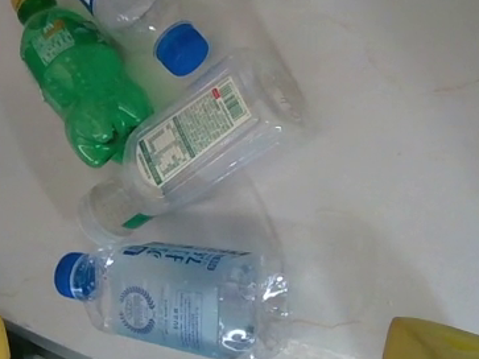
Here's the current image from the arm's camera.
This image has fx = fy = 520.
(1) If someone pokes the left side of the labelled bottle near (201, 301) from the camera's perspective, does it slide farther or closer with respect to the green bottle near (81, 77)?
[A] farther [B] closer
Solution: A
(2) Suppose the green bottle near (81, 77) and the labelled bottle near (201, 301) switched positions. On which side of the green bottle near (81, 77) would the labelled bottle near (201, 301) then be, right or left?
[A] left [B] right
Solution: A
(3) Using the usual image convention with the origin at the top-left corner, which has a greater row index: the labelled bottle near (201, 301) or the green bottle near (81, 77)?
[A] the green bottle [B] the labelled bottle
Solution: B
